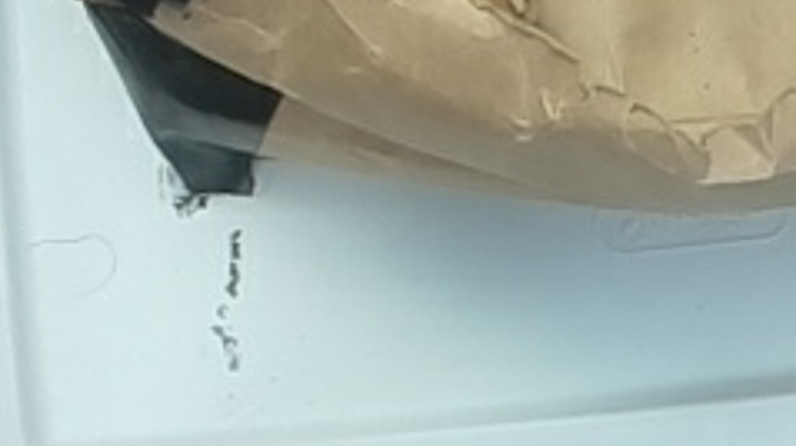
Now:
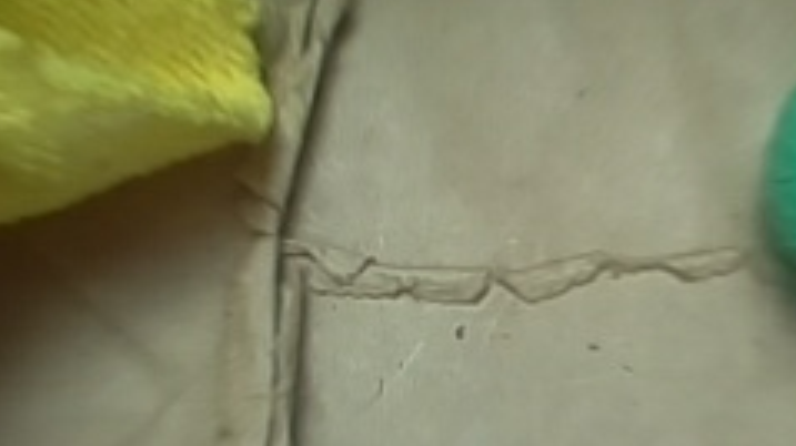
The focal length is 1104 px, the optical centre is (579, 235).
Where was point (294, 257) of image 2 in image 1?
out of view
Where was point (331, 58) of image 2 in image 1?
out of view
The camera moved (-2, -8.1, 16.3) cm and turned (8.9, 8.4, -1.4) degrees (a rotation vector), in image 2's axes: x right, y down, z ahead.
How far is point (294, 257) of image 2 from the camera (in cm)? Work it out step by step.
Same point in image 1: out of view, so can't triangulate
Estimated depth ≈ 14.7 cm
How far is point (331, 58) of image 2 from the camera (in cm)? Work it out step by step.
Same point in image 1: out of view, so can't triangulate
Estimated depth ≈ 15.4 cm
